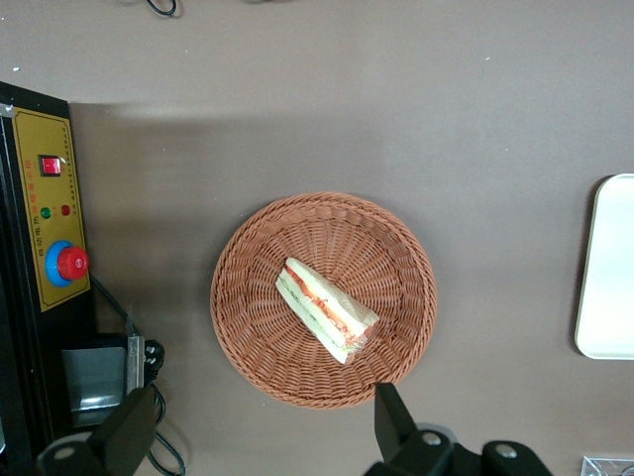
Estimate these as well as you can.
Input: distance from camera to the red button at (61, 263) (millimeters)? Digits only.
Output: 455
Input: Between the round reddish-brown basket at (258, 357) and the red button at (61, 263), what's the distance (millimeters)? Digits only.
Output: 271
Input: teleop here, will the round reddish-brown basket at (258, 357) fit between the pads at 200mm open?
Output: No
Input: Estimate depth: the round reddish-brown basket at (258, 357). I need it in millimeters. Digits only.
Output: 535
